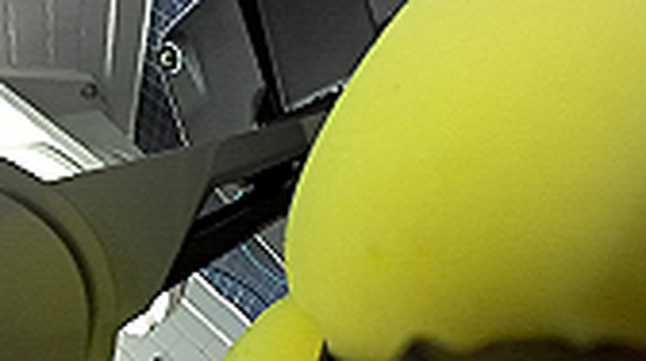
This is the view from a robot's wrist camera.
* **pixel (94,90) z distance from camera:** 99.5 centimetres
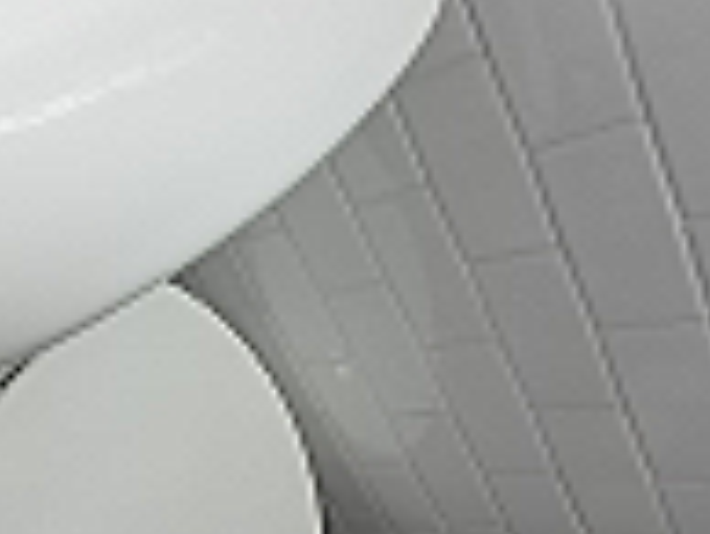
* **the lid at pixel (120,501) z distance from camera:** 55.1 centimetres
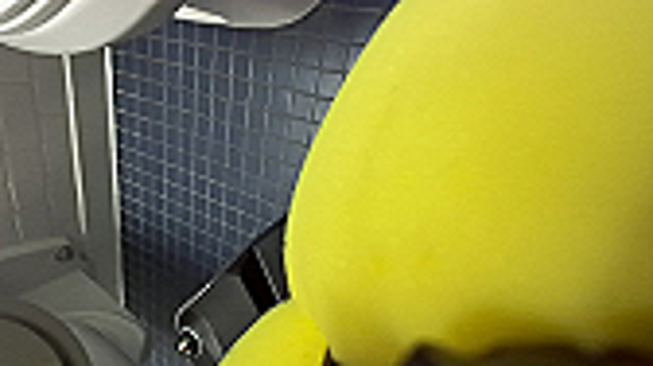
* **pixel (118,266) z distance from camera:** 116.4 centimetres
